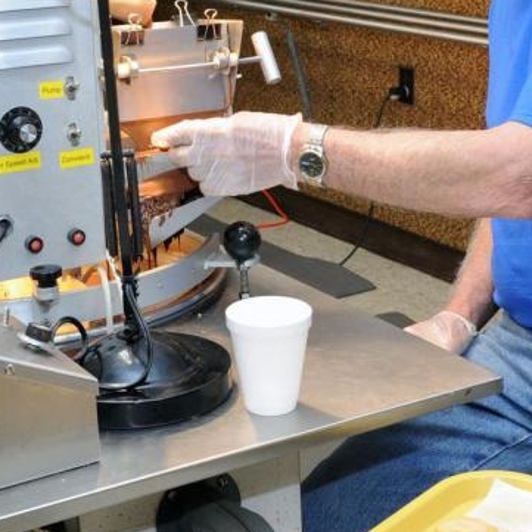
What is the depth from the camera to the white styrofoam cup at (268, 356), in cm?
130.2
